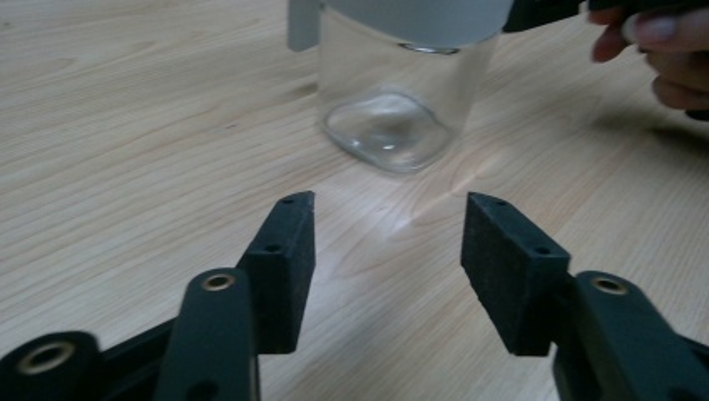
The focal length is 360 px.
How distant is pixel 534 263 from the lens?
7.3 cm

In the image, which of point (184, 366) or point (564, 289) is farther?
point (564, 289)

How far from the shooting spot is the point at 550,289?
7.5 cm

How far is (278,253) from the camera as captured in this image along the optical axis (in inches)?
2.91

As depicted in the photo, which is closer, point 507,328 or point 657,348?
point 657,348

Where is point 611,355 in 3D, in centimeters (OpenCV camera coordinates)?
(3.8, 2.3, 5.3)

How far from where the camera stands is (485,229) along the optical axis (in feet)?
0.303

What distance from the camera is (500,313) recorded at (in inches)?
3.37

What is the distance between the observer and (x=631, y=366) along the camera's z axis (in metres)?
0.050

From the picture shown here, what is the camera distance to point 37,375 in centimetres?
5.1

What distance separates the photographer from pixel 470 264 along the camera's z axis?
0.107m

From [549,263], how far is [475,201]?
0.104ft

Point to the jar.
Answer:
(393, 101)

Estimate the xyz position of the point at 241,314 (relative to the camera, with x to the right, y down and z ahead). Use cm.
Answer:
(-1.9, 1.9, 6.0)

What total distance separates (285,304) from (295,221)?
0.020 m

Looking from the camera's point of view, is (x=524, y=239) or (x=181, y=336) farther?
(x=524, y=239)

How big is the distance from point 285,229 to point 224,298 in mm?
23
